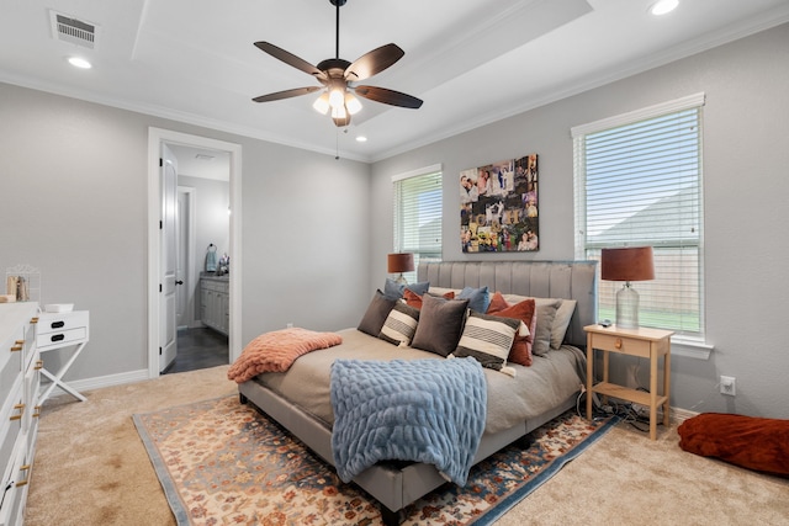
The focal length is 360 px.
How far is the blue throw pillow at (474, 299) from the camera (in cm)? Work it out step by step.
Edge pixels: (456, 298), (490, 298)
True size ≈ 27.7 cm
Size in the image = 490 − 456 = 34 px
Depth = focal length × true size ÷ size in the image = 360 × 27.7 ÷ 34 = 293.3 cm
